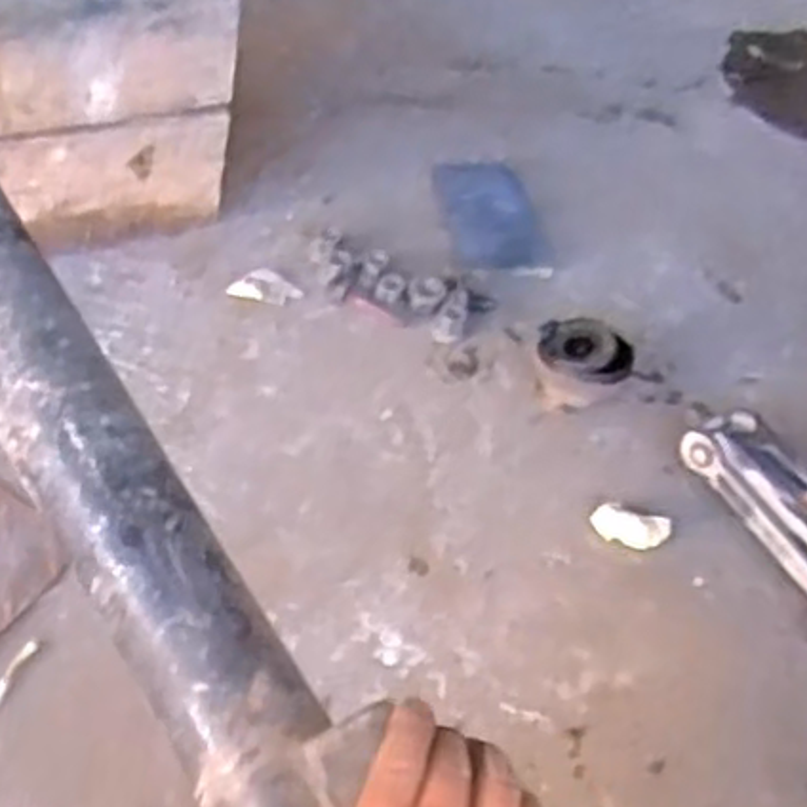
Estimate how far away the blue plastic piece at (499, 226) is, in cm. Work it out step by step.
Opposite edges: (433, 166), (551, 274)
Real size ≈ 13.6 cm
Size in pixels = √((551 - 433)² + (274 - 166)²) = 160 px
Focal length ≈ 1210 px
Depth = focal length · real size / size in pixels = 1210 · 13.6 / 160 = 102.8 cm
